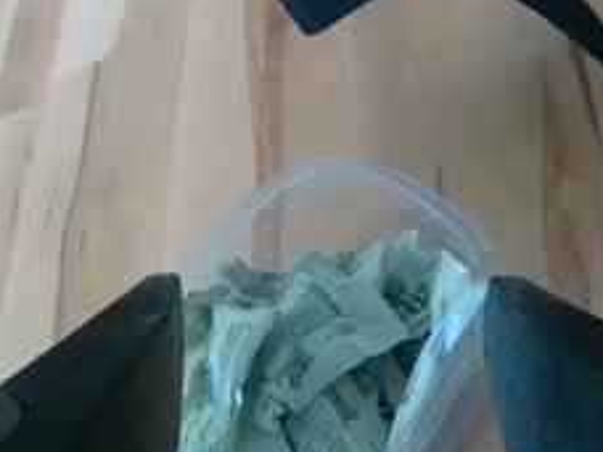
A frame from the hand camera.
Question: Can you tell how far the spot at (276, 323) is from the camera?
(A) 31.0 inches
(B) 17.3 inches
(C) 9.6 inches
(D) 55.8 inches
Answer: (C)

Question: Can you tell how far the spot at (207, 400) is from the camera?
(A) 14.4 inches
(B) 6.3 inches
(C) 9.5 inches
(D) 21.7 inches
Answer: (C)

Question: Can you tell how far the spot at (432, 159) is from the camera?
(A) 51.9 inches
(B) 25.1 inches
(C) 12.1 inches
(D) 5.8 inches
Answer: (C)

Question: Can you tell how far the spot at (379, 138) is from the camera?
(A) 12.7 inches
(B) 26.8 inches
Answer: (A)

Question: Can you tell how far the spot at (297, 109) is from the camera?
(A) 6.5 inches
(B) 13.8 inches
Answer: (B)

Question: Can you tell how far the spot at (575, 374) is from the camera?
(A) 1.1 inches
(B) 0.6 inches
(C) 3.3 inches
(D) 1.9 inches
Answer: (C)

